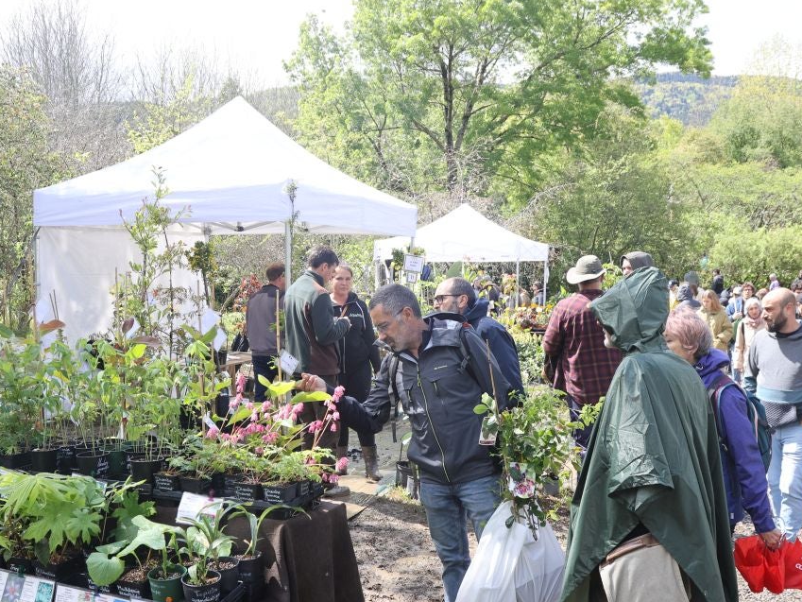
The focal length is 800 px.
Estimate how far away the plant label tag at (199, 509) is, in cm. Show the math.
Edge pixels: (177, 509), (223, 509)
True size: about 15.8 cm
Size in the image = 223 - 177 = 46 px
Depth = focal length * true size / size in the image = 800 * 15.8 / 46 = 274.8 cm
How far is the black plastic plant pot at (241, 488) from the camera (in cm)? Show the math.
Edge pixels: (222, 488), (261, 488)
True size: about 13.2 cm
Size in the image = 261 - 222 = 39 px
Depth = focal length * true size / size in the image = 800 * 13.2 / 39 = 270.8 cm
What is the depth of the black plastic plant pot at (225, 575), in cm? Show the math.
Edge pixels: (221, 557), (234, 588)
True size: about 10.6 cm
Size in the image = sqrt((234 - 221)^2 + (588 - 557)^2) = 34 px
Depth = focal length * true size / size in the image = 800 * 10.6 / 34 = 249.4 cm
